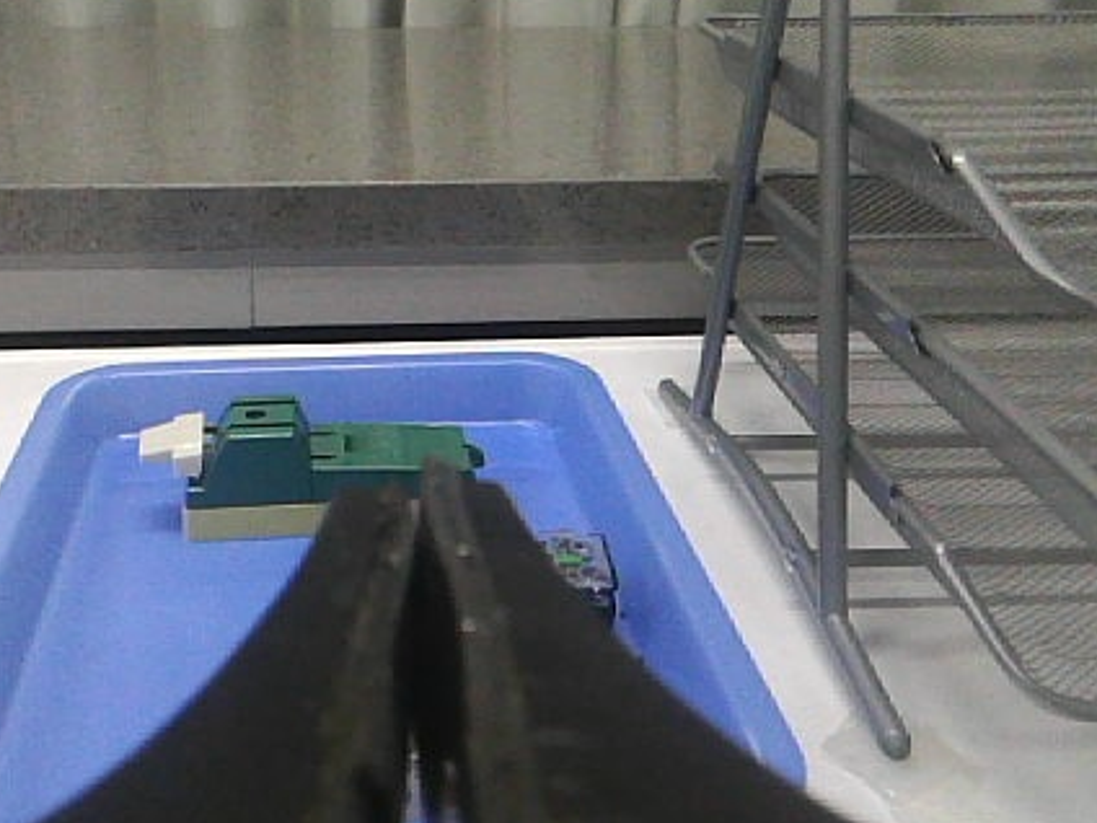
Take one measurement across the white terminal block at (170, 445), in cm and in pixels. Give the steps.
Actual size ~ 2.7 cm
Endpoints: (141, 445), (205, 445)
Size in the image = 205 - 141 = 64 px
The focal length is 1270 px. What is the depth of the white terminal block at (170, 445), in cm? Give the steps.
Depth = focal length * actual size / size in the image = 1270 * 2.7 / 64 = 53.6 cm
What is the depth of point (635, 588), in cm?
47.4
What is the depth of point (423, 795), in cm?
10.1
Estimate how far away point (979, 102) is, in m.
0.62
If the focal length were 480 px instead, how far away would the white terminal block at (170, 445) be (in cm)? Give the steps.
Depth = focal length * actual size / size in the image = 480 * 2.7 / 64 = 20.2 cm
